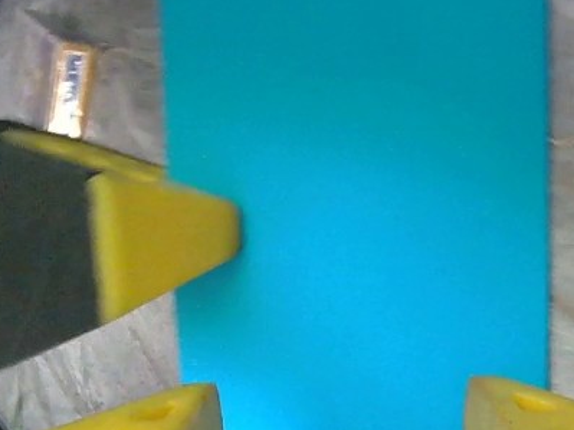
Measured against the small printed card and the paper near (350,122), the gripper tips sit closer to the paper.
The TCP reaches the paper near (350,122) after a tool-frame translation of 0.2 cm right, 2.9 cm up and 6.3 cm forward.
